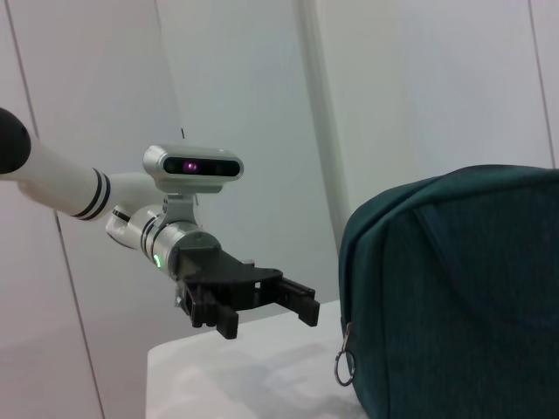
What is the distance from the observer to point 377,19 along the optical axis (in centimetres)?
101.4

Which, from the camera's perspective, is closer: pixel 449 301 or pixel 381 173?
pixel 449 301

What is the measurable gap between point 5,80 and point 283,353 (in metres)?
1.06

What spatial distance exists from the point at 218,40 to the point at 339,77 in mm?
344

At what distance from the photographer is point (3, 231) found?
4.116ft

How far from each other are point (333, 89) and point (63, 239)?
756 millimetres

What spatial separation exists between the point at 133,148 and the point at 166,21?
0.34 m

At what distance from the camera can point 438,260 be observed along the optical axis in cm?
35.2

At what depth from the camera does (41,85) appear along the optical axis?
1.32 meters

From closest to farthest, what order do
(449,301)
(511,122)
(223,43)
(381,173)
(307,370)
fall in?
(449,301) < (307,370) < (511,122) < (381,173) < (223,43)

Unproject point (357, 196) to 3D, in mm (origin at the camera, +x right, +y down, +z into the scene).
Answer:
(175, -35, 1275)

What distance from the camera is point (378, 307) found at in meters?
0.37

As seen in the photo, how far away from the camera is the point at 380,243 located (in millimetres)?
367

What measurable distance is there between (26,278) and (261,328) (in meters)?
0.78

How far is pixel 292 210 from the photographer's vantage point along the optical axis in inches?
54.44

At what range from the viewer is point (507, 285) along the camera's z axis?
34.3 cm

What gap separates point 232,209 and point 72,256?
408mm

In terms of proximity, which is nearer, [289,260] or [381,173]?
[381,173]

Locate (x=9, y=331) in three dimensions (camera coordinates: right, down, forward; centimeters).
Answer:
(-65.9, 28.7, 127.5)

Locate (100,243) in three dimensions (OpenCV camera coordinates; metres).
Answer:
(-0.459, 0.080, 1.323)

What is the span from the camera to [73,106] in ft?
4.37

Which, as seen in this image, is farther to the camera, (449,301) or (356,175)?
(356,175)

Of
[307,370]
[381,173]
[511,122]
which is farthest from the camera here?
[381,173]
